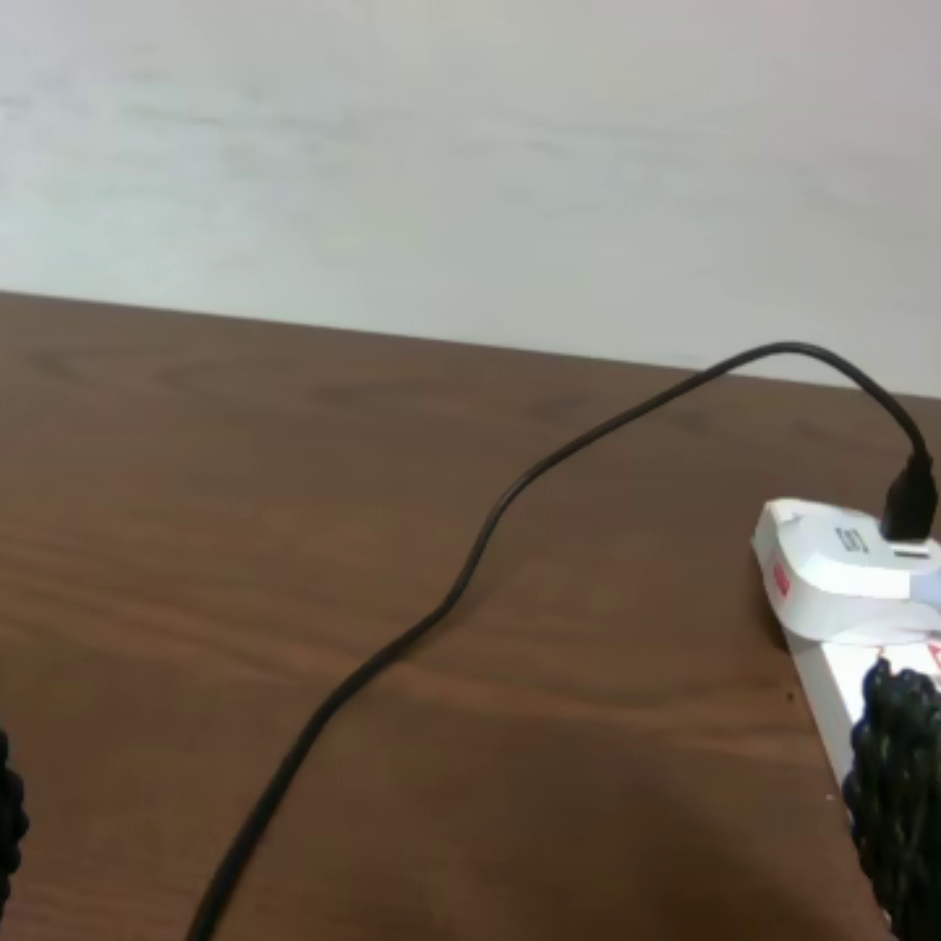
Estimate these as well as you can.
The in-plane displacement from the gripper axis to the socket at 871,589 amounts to 16.7 cm to the right and 10.0 cm down.
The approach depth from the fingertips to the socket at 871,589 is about 19.4 cm.
